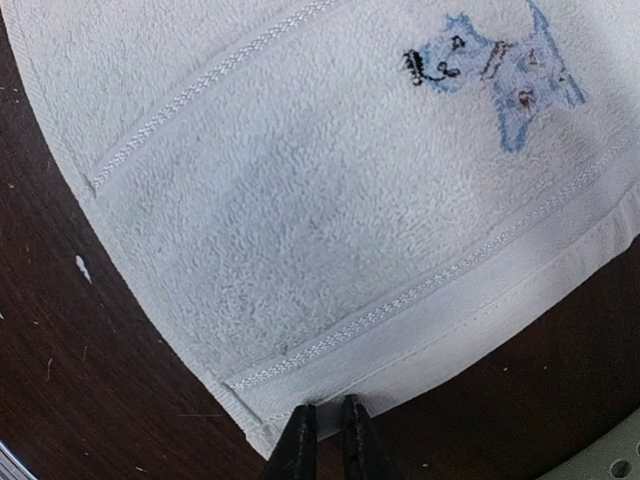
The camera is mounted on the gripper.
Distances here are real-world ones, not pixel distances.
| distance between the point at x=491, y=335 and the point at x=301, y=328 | 0.055 metres. |
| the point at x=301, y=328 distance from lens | 0.088 metres. |
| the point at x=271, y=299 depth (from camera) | 0.086 metres. |
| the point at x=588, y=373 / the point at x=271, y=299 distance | 0.117 metres. |
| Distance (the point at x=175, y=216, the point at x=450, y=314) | 0.077 metres. |
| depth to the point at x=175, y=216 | 0.081 metres. |
